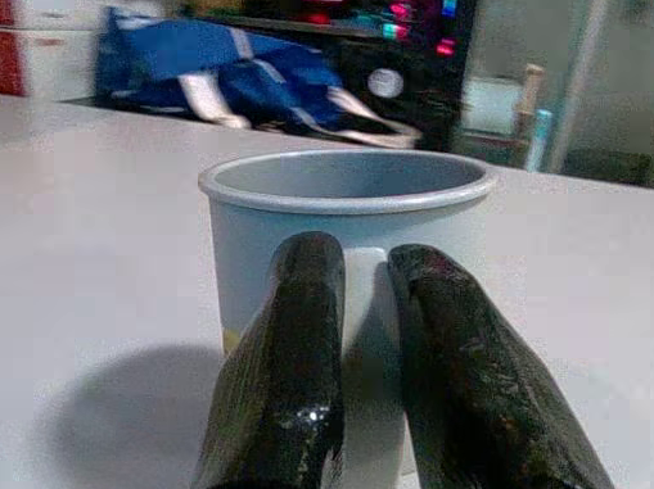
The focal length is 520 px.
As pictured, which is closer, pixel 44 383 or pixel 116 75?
pixel 44 383

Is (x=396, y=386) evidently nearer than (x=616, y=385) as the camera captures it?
Yes

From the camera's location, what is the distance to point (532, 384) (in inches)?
2.43

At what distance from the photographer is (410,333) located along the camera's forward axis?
7.8 cm

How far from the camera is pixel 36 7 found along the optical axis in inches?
27.04

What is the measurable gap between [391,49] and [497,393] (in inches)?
31.97

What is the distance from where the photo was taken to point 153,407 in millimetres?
177

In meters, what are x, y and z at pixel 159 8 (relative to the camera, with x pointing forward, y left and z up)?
(0.891, 0.293, 0.414)

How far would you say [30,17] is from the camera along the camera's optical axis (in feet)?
2.241

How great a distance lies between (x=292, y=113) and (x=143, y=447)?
61.5 cm

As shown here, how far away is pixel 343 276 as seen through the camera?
0.087m

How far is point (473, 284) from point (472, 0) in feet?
3.038

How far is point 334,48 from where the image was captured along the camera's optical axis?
0.799m

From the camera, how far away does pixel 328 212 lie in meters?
0.107

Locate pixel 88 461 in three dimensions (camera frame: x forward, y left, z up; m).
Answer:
(0.154, 0.071, -0.064)

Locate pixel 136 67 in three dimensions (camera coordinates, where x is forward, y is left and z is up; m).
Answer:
(0.732, 0.273, 0.254)

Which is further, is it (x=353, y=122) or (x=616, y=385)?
(x=353, y=122)

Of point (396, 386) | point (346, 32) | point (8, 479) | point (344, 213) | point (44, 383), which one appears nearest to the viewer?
point (396, 386)

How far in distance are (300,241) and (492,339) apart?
0.136 ft

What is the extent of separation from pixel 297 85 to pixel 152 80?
0.204 m

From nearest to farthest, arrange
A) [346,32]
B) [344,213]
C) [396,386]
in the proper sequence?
[396,386], [344,213], [346,32]

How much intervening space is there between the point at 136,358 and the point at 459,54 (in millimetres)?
862

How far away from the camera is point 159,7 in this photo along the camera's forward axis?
89.0 cm
